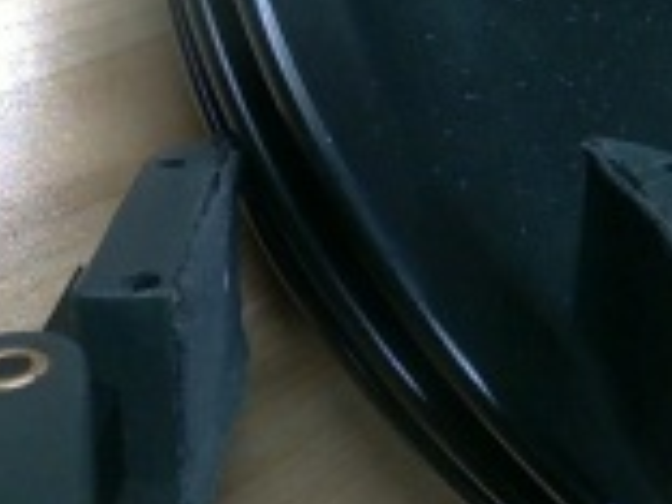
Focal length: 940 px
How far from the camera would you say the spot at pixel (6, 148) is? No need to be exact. 5 in
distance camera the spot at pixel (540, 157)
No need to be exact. 6 in
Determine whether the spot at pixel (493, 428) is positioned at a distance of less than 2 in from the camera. no
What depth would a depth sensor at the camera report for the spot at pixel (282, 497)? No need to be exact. 5 in
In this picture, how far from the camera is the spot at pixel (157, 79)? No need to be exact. 5 in
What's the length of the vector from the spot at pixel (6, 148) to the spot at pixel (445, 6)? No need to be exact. 3 in
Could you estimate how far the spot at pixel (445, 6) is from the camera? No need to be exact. 6 in
